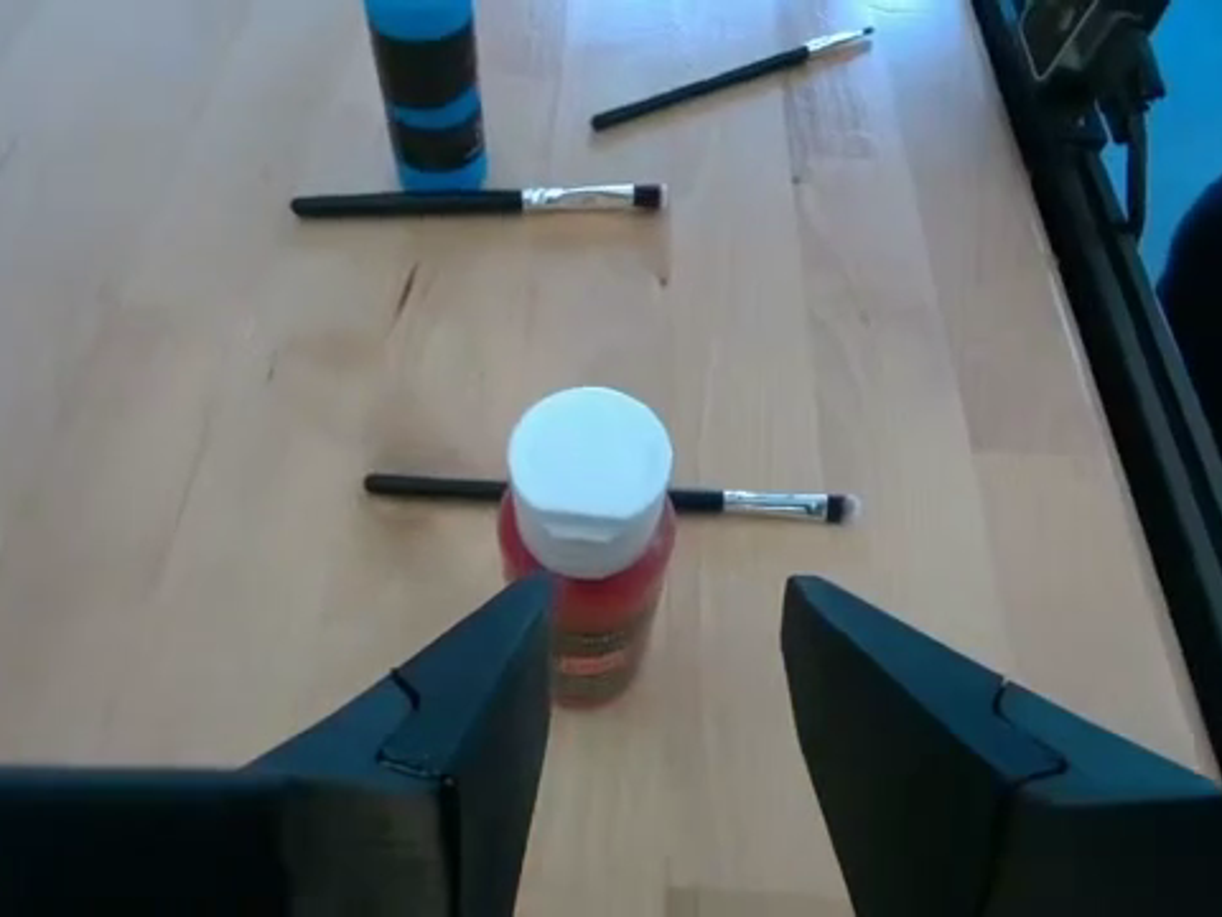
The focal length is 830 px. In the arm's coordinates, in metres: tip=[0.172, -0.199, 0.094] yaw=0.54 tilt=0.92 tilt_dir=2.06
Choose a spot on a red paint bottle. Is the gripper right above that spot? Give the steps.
Red paint bottle: pixel (584, 551)
Spot straight below the gripper: (607, 784)
Offset right in the picture ≈ -0.011 m
Offset up in the picture ≈ 0.019 m
Picture right, in the arm's axes = (cos(yaw), sin(yaw)) = (cos(0.54), sin(0.54)) = (0.858, 0.514)
Picture up, in the arm's axes = (-sin(yaw), cos(yaw)) = (-0.514, 0.858)
Move = offset right × picture right + offset up × picture up = -0.011 × (0.858, 0.514) + 0.019 × (-0.514, 0.858) = (-0.019, 0.011) m
Target = tip + move = (0.172, -0.199) + (-0.019, 0.011) = (0.153, -0.188) m
Length of the move = √((-0.019)² + 0.011²) = 0.022 m
Lined up (within 0.02 m)? 0.022 ≥ 0.02, so no
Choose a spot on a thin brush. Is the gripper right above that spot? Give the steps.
Thin brush: pixel (770, 505)
Spot straight below the gripper: (607, 784)
Offset right in the picture ≈ 0.048 m
Offset up in the picture ≈ 0.078 m
Picture right, in the arm's axes = (cos(yaw), sin(yaw)) = (cos(0.54), sin(0.54)) = (0.858, 0.514)
Picture up, in the arm's axes = (-sin(yaw), cos(yaw)) = (-0.514, 0.858)
Move = offset right × picture right + offset up × picture up = 0.048 × (0.858, 0.514) + 0.078 × (-0.514, 0.858) = (0.001, 0.092) m
Target = tip + move = (0.172, -0.199) + (0.001, 0.092) = (0.173, -0.107) m
Length of the move = √(0.001² + 0.092²) = 0.092 m
Lined up (within 0.02 m)? 0.092 ≥ 0.02, so no
